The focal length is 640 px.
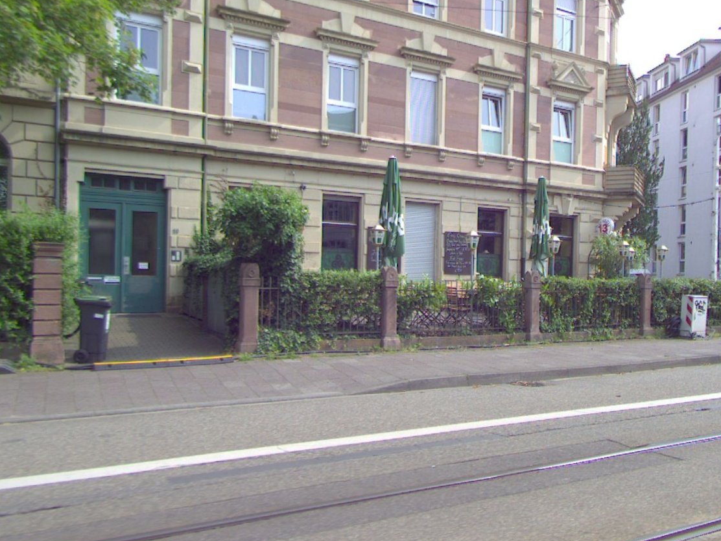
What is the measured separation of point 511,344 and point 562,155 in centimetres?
1141

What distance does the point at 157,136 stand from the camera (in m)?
15.5

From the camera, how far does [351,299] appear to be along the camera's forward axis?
1213 centimetres

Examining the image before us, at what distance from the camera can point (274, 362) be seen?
9786 millimetres

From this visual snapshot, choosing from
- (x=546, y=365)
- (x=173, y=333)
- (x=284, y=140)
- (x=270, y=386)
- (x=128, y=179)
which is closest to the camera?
(x=270, y=386)

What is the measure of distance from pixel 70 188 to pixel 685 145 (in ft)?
140

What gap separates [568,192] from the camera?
836 inches

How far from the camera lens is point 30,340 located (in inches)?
368

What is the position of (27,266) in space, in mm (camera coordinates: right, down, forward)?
(-4617, -54, 9389)

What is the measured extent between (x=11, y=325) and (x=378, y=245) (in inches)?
330

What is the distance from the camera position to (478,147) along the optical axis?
782 inches

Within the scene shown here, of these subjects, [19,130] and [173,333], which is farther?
[19,130]

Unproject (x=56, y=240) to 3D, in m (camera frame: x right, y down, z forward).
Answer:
(-4.29, -0.40, 9.51)

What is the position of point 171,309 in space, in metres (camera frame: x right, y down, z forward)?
(-4.51, 0.90, 15.88)

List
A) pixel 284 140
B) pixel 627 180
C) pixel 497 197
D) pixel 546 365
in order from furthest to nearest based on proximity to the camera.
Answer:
pixel 627 180
pixel 497 197
pixel 284 140
pixel 546 365

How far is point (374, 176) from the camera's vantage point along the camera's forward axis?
18.4 meters

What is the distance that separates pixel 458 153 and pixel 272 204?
34.4 ft

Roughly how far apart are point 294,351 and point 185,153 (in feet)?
24.3

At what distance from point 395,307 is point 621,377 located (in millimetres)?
4347

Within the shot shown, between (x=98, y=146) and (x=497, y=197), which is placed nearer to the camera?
(x=98, y=146)

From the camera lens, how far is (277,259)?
36.6ft

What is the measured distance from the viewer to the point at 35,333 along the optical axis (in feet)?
30.8

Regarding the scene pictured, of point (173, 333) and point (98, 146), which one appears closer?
point (173, 333)
